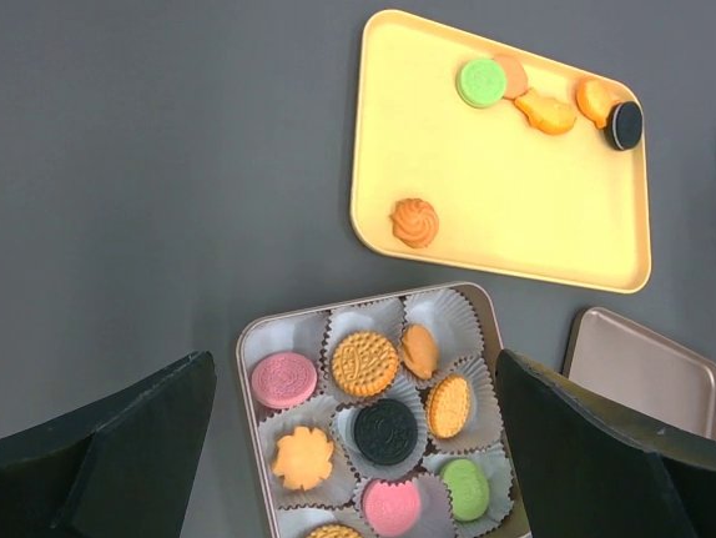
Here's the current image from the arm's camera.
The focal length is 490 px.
Question: For my lab report, what is the width of the lone orange swirl? No need to be exact. Say it as you would aloud.
Answer: Four centimetres.

Question: Along the viewing direction, how far away is the lone orange swirl? No need to be exact. Say it as you would aloud.
Answer: Thirty-nine centimetres.

Question: The brown box and the yellow tray: which one is nearer to the camera?
Answer: The brown box.

